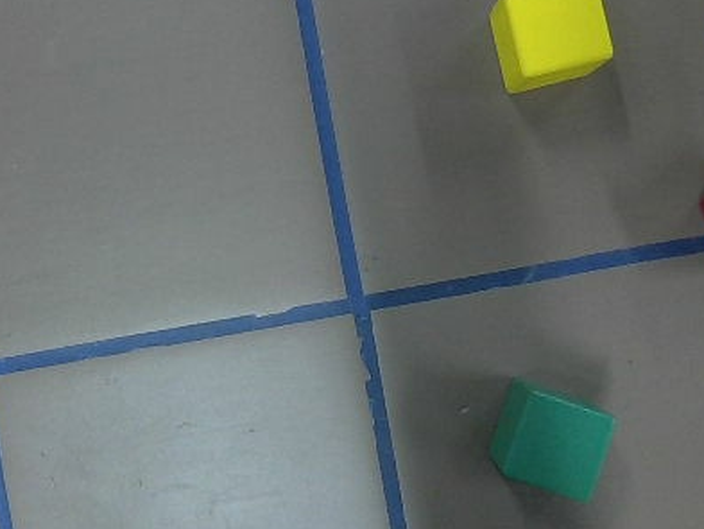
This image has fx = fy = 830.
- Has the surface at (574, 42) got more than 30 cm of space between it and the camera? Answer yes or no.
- yes
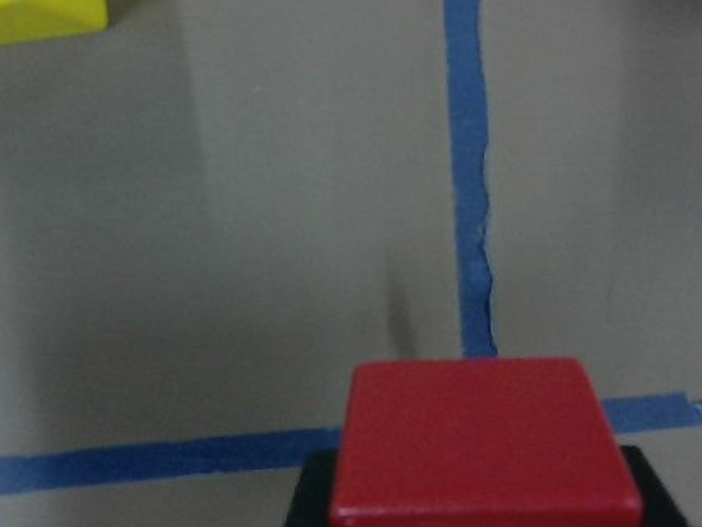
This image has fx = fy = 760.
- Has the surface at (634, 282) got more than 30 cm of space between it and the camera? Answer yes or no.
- no
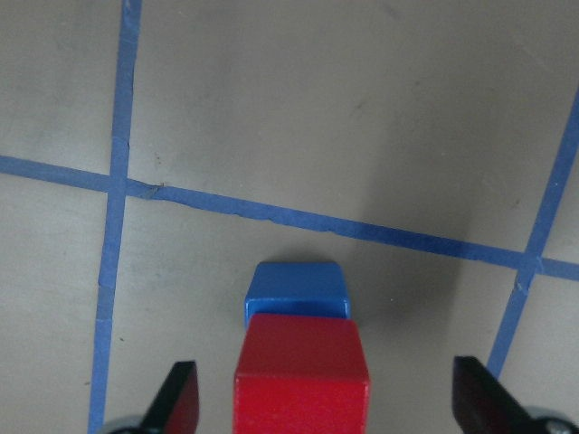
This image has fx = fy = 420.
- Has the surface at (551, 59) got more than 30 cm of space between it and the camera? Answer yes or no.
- no
